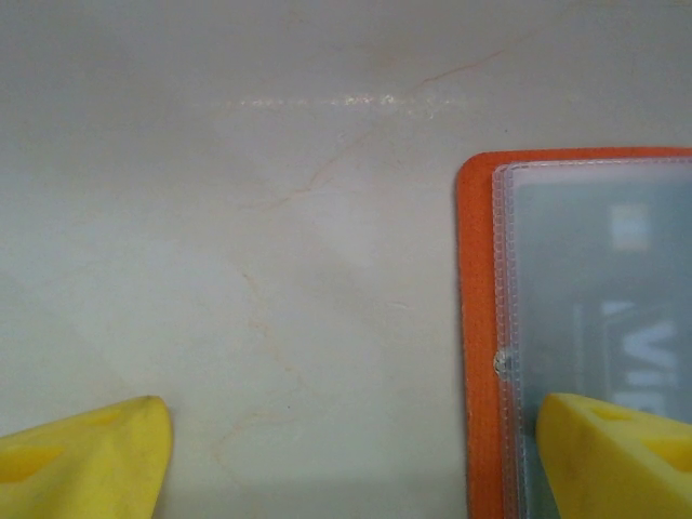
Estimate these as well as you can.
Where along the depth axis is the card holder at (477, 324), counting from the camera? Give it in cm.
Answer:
10.2 cm
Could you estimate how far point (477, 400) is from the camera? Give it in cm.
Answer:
10.0 cm
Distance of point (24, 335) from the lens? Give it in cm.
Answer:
9.6 cm
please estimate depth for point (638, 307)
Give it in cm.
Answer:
10.6 cm
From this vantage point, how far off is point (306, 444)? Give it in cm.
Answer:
9.7 cm
